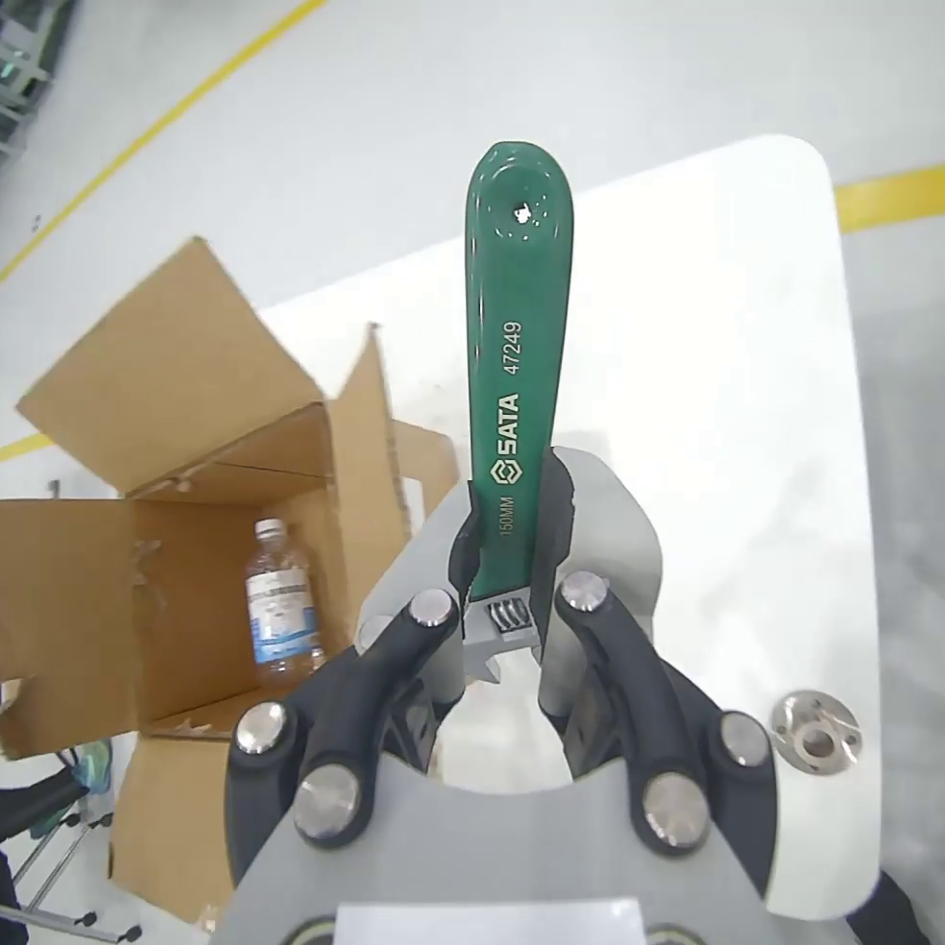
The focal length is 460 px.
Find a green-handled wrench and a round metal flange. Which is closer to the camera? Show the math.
Green-handled wrench: at (519, 202), depth: about 9.4 cm
Round metal flange: at (818, 738), depth: about 29.8 cm
Compare the depths: 9.4 < 29.8
Answer: green-handled wrench
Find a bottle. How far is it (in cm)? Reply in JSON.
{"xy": [288, 653], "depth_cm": 47.2}
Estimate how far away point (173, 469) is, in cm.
41.8
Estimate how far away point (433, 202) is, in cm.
128.7
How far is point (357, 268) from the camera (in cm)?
139.7
